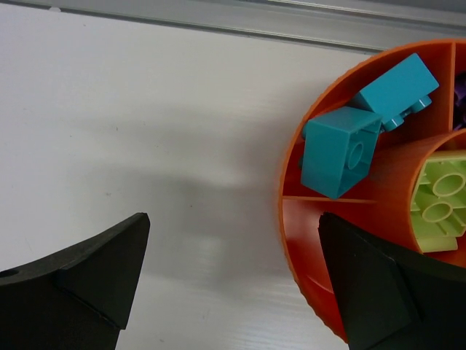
In the image, the sideways direction toward the round orange container located at (376, 204) for the gripper is right.
The move from the yellow-green lego located at (439, 193) to the round orange container located at (376, 204) in camera left/right, up/down and forward/back is 3 centimetres left, 0 centimetres down and 0 centimetres forward.
